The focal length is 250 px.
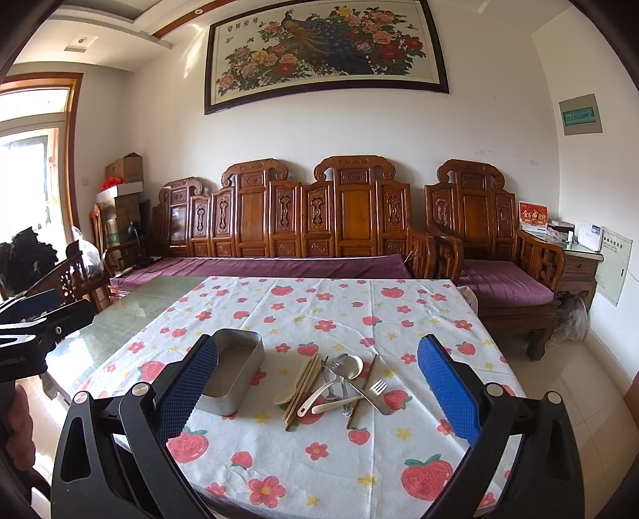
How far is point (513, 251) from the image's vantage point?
4.165ft

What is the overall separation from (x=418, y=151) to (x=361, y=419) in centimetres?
156.2

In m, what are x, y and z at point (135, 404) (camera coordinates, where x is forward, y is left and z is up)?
(0.055, 0.060, -0.044)

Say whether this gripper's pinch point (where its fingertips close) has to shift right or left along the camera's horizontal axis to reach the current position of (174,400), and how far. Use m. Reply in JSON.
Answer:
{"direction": "left", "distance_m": 0.054}

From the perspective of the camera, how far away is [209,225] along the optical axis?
1.724 meters

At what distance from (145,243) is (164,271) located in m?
0.645

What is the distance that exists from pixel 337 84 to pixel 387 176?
29.06 inches

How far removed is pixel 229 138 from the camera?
1572mm

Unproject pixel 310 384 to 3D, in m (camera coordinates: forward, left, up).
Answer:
(0.447, 0.014, -0.225)

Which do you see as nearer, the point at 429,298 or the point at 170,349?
the point at 170,349

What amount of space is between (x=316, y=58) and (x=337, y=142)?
0.685m

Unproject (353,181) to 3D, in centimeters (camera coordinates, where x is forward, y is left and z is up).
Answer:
(148.3, -22.5, 56.2)

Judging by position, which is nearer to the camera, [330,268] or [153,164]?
[330,268]

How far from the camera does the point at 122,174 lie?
156.5 centimetres

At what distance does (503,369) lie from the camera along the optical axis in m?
0.398

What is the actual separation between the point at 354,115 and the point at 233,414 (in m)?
1.674

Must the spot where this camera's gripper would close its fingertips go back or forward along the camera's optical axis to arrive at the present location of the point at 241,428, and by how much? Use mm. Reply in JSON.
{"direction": "forward", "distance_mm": 214}

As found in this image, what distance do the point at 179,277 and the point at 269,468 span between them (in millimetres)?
1013

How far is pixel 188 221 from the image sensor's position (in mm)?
1762

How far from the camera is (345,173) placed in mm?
1483

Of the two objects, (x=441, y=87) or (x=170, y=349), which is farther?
(x=441, y=87)

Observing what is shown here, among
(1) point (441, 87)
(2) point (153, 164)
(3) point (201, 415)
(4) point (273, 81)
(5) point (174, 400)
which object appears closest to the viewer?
(5) point (174, 400)

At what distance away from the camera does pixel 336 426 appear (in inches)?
13.76

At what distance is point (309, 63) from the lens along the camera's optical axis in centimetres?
126.6

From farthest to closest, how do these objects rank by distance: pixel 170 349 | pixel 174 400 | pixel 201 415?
1. pixel 170 349
2. pixel 201 415
3. pixel 174 400

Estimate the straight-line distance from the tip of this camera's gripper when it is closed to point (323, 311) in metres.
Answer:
0.594

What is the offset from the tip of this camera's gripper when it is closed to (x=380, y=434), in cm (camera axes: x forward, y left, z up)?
(19.6, -9.9, -23.0)
